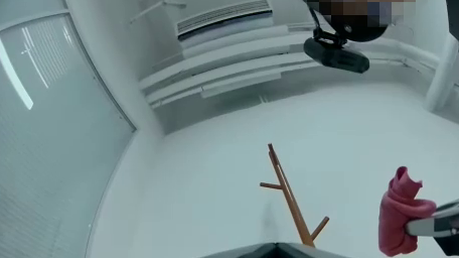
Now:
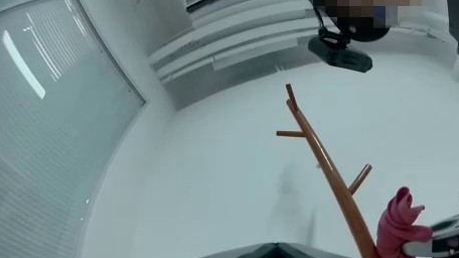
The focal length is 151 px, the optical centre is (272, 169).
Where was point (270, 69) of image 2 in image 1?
[255, 99]
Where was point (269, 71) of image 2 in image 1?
[254, 101]
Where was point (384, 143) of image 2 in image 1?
[351, 179]
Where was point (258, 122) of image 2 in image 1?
[243, 157]
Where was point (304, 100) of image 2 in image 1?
[285, 136]
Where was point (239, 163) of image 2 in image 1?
[227, 197]
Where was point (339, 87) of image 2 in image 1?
[317, 123]
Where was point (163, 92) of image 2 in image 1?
[152, 117]
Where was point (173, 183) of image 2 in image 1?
[166, 212]
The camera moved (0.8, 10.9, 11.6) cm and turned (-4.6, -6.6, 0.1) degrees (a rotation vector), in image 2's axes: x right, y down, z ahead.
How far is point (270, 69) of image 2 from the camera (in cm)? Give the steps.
In image 1: (255, 99)
Lens distortion: too large to triangulate
Depth by eye ≈ 120.3 cm
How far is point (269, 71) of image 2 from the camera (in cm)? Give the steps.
In image 1: (254, 101)
Lens distortion: too large to triangulate
Depth by eye ≈ 118.4 cm
